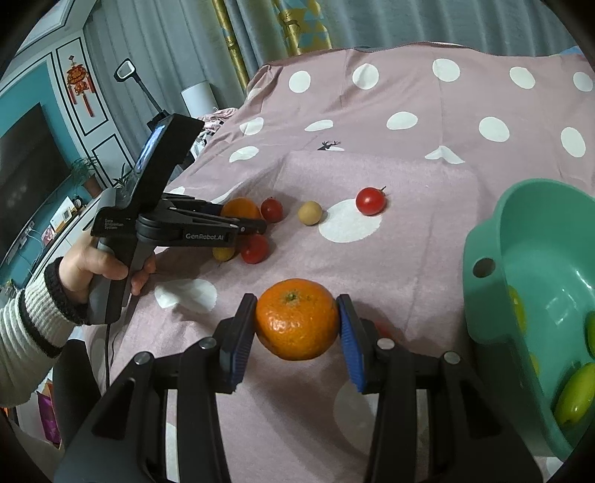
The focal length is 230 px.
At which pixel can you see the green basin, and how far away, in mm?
(483,238), 89 mm

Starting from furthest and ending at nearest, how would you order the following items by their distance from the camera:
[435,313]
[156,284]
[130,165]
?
[130,165]
[156,284]
[435,313]

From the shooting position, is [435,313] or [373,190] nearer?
[435,313]

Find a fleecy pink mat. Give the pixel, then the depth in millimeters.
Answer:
(409,260), 165 millimeters

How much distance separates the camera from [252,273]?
8.75 inches

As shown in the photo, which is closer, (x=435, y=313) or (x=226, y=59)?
(x=435, y=313)

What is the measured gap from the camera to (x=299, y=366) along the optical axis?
0.140 metres

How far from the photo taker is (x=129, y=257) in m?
0.161

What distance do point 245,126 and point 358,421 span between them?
67.0cm

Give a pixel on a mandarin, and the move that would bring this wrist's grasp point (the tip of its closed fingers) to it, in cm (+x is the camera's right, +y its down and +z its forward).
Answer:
(298, 320), offset (-0.2, -0.3, -3.5)

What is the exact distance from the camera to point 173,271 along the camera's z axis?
235 millimetres

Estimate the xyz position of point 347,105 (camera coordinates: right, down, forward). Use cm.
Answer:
(12.0, -34.3, 48.8)

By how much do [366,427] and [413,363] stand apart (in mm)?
58

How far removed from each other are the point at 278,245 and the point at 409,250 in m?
0.134

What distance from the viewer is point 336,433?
85 mm

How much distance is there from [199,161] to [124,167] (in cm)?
210.8

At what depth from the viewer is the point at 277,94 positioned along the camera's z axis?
564 millimetres

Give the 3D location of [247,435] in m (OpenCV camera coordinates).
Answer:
(-0.031, 0.116, 0.097)

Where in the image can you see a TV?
(26, 167)

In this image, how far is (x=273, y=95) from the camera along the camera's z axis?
568 millimetres

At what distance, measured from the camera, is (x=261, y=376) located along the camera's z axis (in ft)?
0.408
